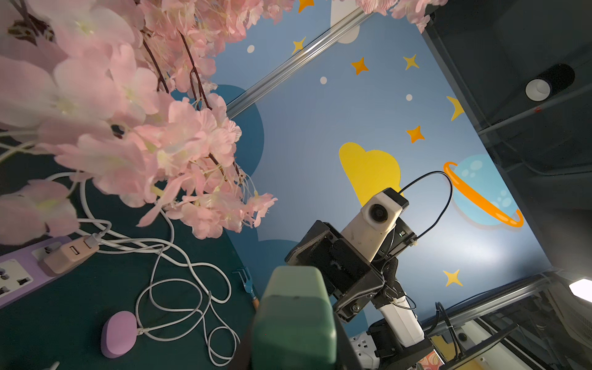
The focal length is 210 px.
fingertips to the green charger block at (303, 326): 1.1 inches
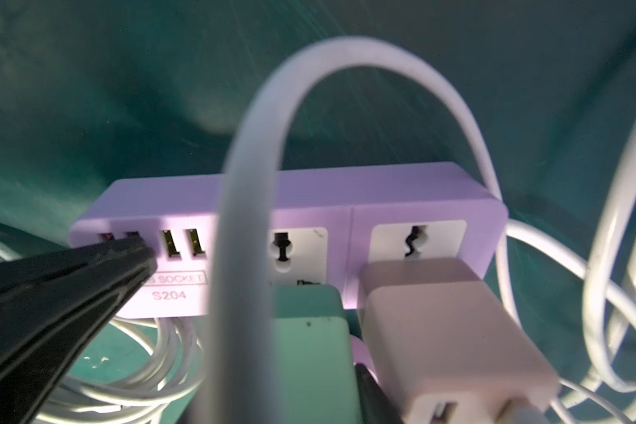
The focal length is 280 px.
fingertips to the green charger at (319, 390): 1.0 inches
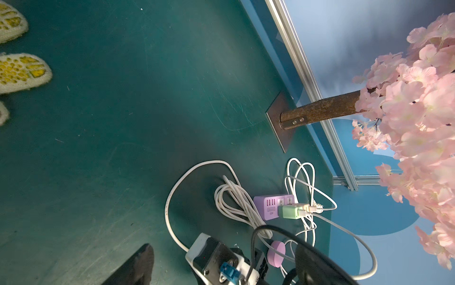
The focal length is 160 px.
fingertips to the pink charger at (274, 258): 13.9 inches
